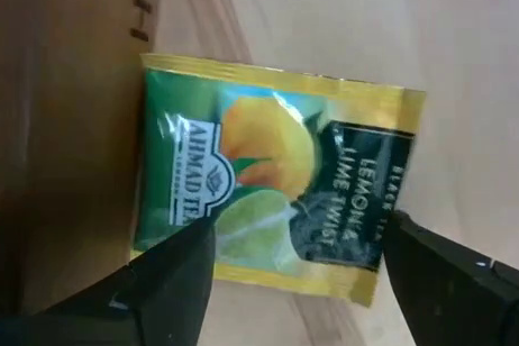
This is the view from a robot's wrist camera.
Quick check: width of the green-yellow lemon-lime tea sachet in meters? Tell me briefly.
Just about 0.072 m.
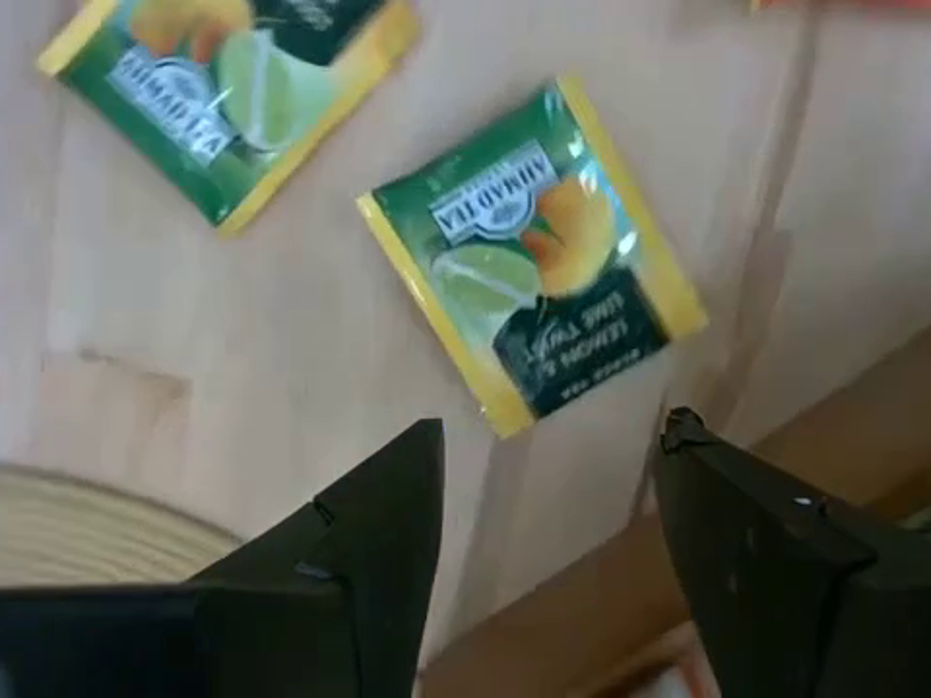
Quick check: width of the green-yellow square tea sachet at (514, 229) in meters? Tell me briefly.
Just about 0.065 m.
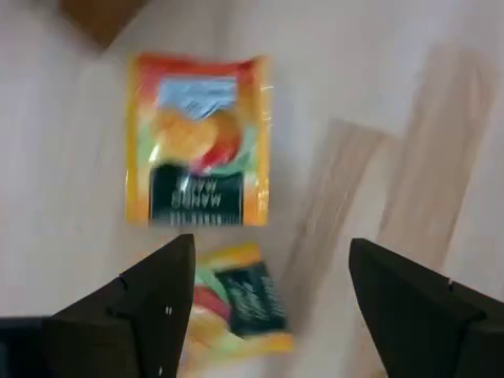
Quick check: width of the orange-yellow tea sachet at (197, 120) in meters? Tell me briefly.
Just about 0.062 m.
